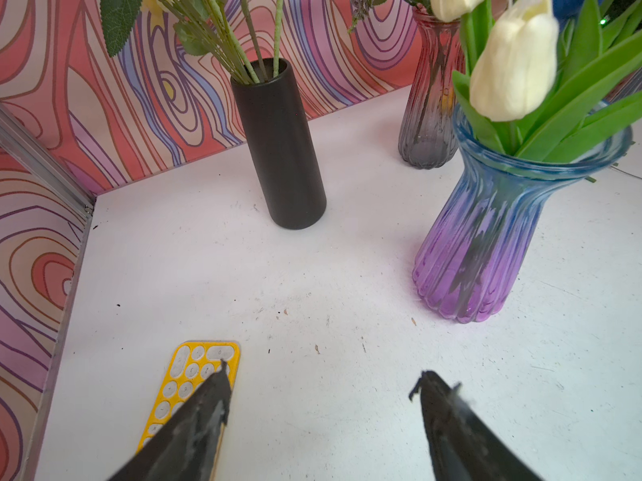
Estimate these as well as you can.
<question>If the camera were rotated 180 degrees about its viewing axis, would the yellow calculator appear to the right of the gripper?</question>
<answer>yes</answer>
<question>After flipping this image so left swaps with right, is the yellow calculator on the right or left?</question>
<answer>right</answer>
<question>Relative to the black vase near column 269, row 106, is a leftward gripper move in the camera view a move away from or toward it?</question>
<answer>toward</answer>
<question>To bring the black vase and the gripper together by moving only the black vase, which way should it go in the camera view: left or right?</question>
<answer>right</answer>
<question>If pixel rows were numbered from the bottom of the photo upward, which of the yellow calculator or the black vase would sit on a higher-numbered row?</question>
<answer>the black vase</answer>
